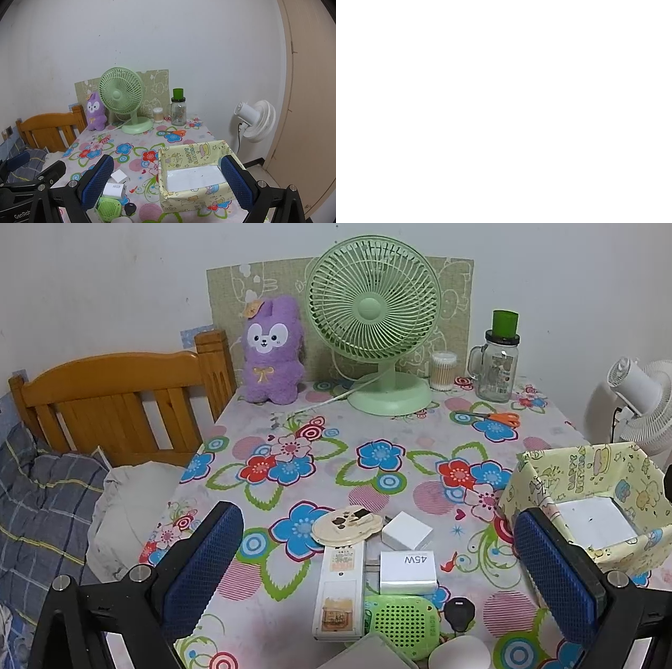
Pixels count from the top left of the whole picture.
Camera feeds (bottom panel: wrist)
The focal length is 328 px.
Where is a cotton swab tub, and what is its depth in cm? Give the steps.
Pixel: (443, 370)
Endpoints: (441, 391), (445, 351)
Size in pixels = √((445 − 441)² + (391 − 351)²) = 40 px
True size ≈ 8.6 cm
Distance from the camera = focal length × true size ÷ size in pixels = 328 × 8.6 ÷ 40 = 70.5 cm
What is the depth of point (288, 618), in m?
0.27
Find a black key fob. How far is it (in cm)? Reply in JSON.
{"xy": [460, 612], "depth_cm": 26.7}
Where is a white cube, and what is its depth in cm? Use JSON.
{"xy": [406, 530], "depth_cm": 34.3}
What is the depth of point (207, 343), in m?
0.64
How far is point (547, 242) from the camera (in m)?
0.63
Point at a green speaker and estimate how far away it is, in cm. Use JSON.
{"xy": [403, 619], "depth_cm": 26.3}
